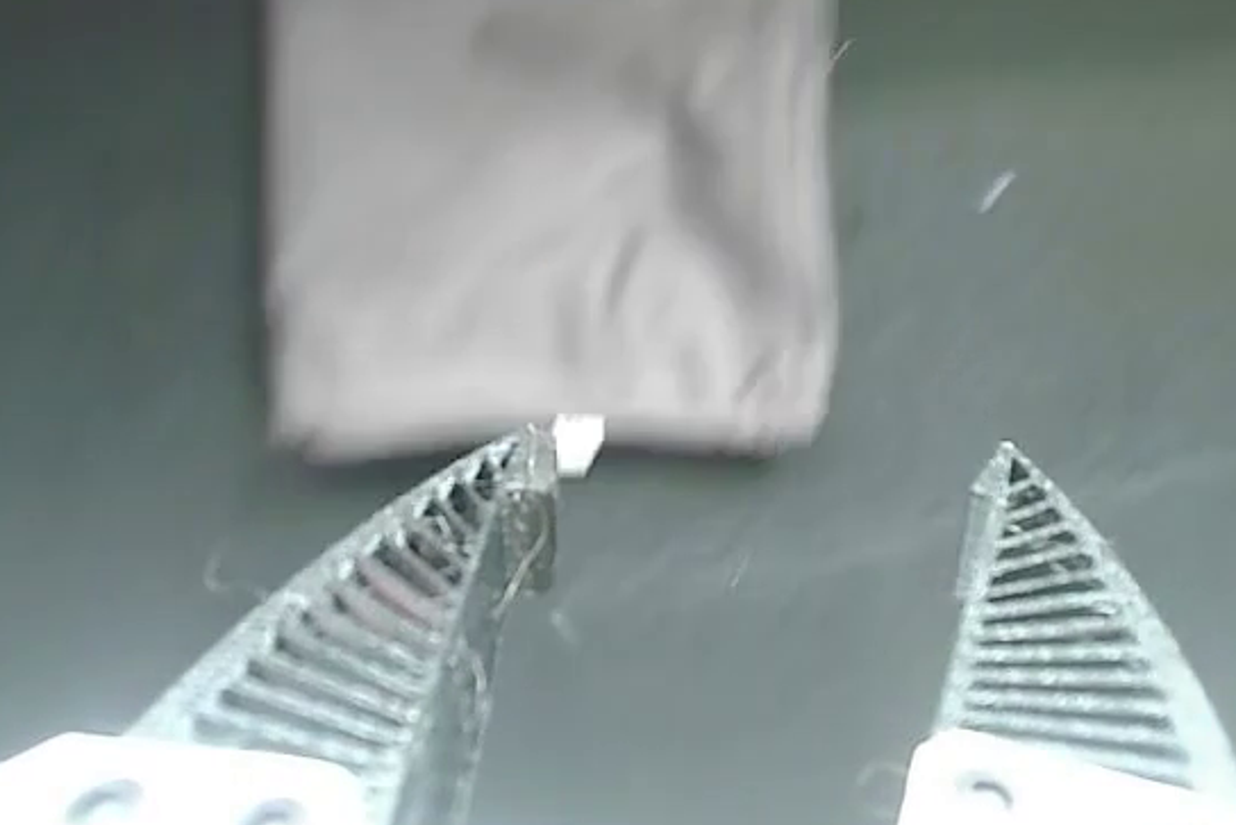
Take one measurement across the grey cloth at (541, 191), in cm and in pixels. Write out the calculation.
Real size ≈ 17.2 cm
Opposite edges: (266, 193), (827, 190)
Size in pixels = √((827 − 266)² + (193 − 190)²) = 561 px
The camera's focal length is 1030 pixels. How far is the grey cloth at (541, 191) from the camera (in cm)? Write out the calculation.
Distance = focal length × real size ÷ size in pixels = 1030 × 17.2 ÷ 561 = 31.6 cm
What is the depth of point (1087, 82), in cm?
36.4
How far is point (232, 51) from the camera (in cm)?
33.1
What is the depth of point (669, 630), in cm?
31.2
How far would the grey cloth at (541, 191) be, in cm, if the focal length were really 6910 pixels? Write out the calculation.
Distance = focal length × real size ÷ size in pixels = 6910 × 17.2 ÷ 561 = 211.9 cm
